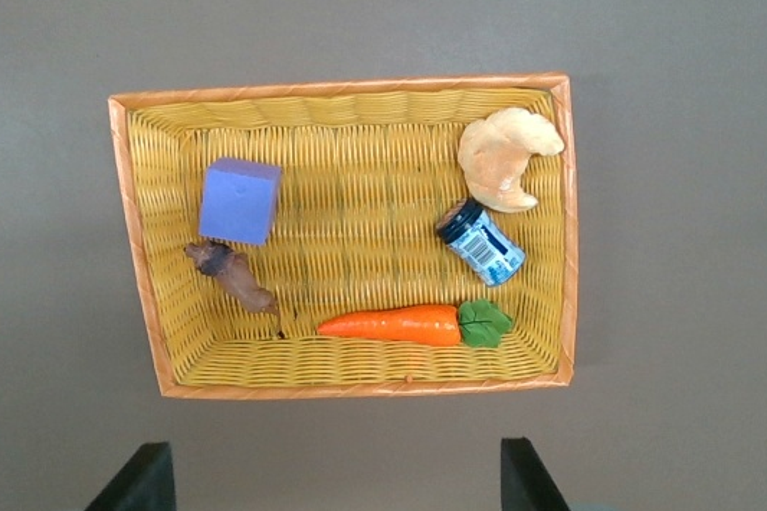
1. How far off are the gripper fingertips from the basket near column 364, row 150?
0.399 metres
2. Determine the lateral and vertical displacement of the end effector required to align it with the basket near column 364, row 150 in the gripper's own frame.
right 0.004 metres, then up 0.107 metres
